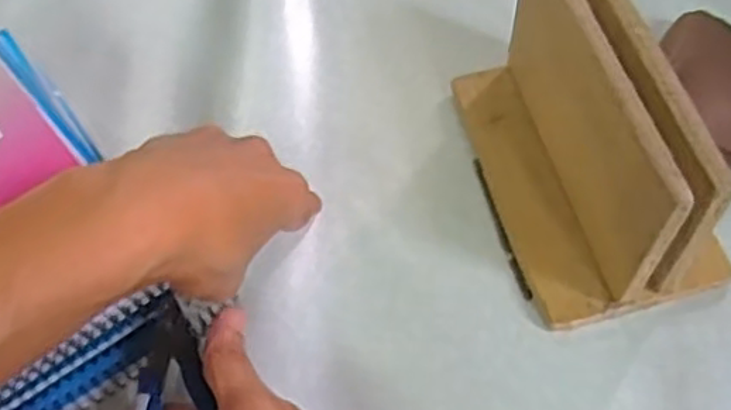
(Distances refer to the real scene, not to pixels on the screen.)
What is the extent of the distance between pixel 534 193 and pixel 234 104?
0.179 m

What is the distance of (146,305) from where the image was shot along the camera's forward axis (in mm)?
403

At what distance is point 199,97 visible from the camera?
0.489 metres

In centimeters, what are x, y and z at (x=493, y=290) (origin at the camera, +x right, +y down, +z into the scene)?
(6.6, 4.3, 42.4)

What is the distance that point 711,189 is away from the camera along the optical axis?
326 millimetres

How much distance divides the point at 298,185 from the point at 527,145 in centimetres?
15.2

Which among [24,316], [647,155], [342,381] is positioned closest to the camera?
[24,316]

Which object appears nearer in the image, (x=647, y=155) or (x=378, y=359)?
(x=647, y=155)

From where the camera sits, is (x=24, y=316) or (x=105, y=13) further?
(x=105, y=13)

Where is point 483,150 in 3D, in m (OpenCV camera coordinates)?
(0.066, -0.031, 0.458)

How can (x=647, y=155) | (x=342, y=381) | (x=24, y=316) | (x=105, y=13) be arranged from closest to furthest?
(x=24, y=316)
(x=647, y=155)
(x=342, y=381)
(x=105, y=13)

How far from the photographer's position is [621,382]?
1.305 feet

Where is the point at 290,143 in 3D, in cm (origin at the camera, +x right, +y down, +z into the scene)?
(-4.2, -3.5, 46.7)

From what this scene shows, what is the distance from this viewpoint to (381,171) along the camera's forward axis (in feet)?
1.508

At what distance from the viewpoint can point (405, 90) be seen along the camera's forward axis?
0.486 metres

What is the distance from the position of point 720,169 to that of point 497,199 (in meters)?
0.140

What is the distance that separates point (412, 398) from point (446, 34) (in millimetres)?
225

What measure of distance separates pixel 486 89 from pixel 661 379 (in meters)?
0.184

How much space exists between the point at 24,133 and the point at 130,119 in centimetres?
14.7

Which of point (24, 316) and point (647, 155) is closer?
point (24, 316)

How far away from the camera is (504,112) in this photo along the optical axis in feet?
1.524

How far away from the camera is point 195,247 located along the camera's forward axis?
293 mm

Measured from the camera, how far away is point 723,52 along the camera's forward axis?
46.4 cm
